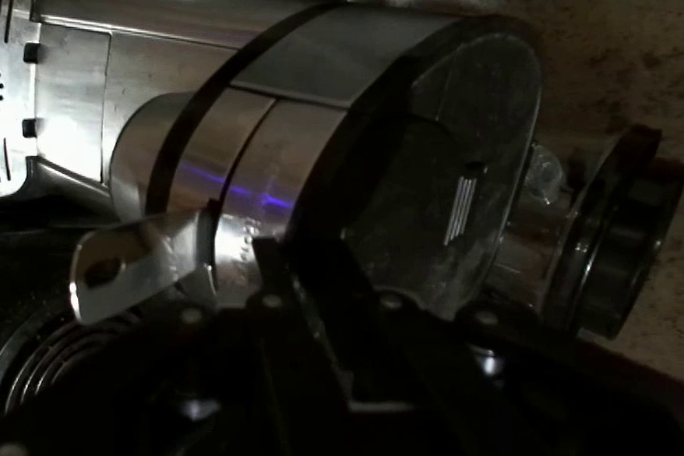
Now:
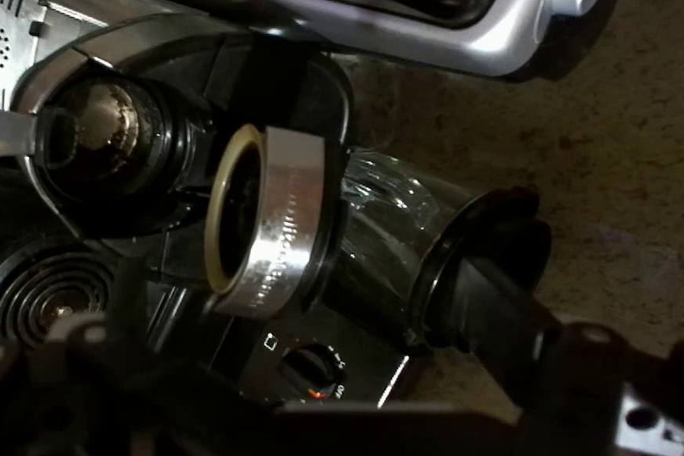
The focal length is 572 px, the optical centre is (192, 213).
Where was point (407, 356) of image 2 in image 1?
hidden
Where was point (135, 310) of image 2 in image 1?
on the gripper
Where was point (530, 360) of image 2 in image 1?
on the gripper
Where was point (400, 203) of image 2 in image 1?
hidden
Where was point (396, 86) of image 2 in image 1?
hidden
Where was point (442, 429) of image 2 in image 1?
on the gripper
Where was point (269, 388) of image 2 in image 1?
hidden
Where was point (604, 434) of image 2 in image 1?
on the gripper
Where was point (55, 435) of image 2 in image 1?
on the gripper
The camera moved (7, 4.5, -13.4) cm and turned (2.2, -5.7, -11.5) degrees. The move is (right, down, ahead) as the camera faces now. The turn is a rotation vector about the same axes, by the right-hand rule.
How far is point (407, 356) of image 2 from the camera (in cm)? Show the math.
Same point in image 1: hidden, so can't triangulate
Estimated depth ≈ 52.7 cm
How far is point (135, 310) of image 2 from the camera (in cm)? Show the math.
Same point in image 1: it moves with the camera, so can't triangulate
Estimated depth ≈ 13.1 cm
